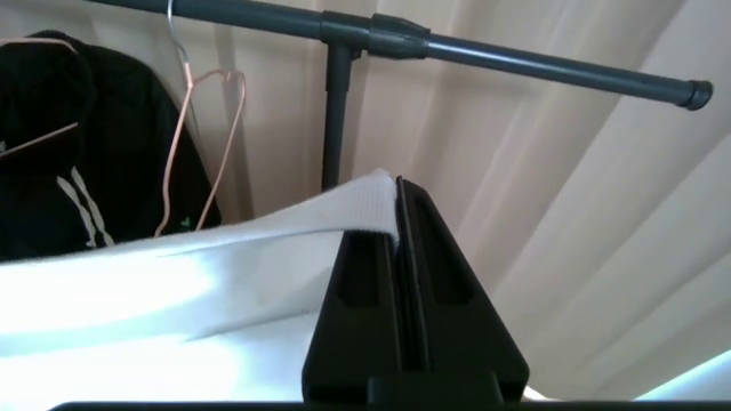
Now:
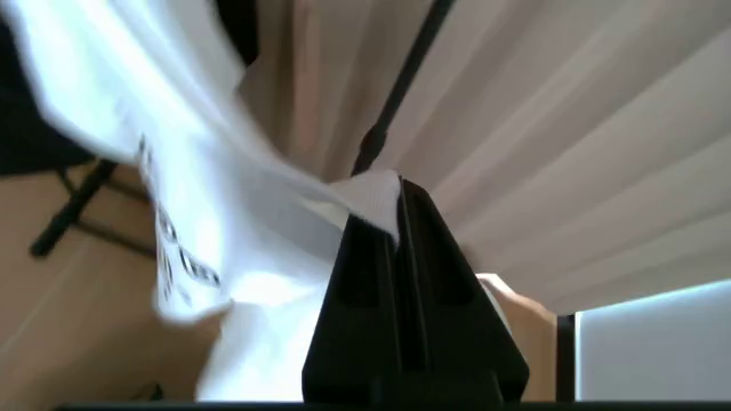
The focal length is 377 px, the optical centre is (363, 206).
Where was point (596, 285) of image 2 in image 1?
[622, 369]
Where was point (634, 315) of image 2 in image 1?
[678, 396]
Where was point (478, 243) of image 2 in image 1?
hidden
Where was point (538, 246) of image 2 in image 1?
[543, 339]
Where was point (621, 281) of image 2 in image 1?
[645, 359]
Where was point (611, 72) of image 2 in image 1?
[529, 172]
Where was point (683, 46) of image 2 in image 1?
[575, 142]
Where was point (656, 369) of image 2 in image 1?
out of view
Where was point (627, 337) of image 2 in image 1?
out of view
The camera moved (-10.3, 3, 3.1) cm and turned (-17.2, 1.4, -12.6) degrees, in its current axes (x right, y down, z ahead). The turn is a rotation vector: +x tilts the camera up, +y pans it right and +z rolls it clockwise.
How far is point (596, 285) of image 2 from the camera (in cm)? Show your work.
Same point in image 1: (622, 369)
Lens distortion: small
With the camera's turn undone = (622, 369) rotated by (17.2, -1.4, 12.6) degrees = (560, 291)
Parallax in x = 560 − 596 = -36 px
Pixels from centre = 560 − 363 = 197 px
Depth = (focal length × move right − pixels from centre × move ahead) ÷ parallax = (377 × (-10.3) − 197 × 3.1) ÷ (-36) = (-3883.1 − 610.7) ÷ (-36) = -4493.8 ÷ (-36) = 124.8 cm
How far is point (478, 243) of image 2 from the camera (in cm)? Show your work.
Same point in image 1: hidden, so can't triangulate
Estimated depth ≈ 124.7 cm
